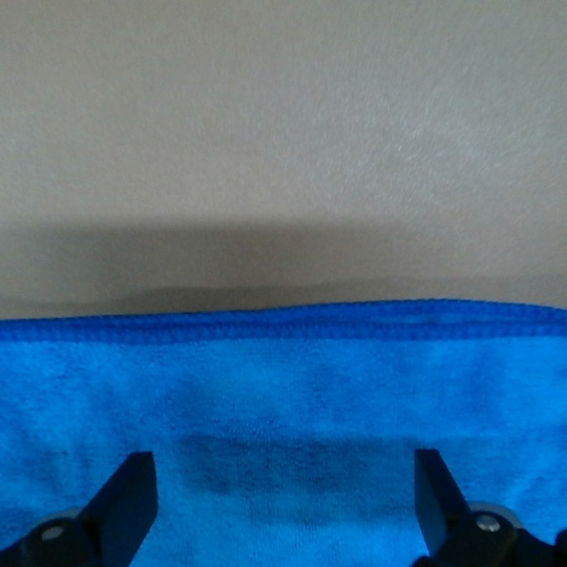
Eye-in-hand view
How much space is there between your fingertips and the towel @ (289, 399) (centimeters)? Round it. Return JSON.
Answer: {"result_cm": 3}
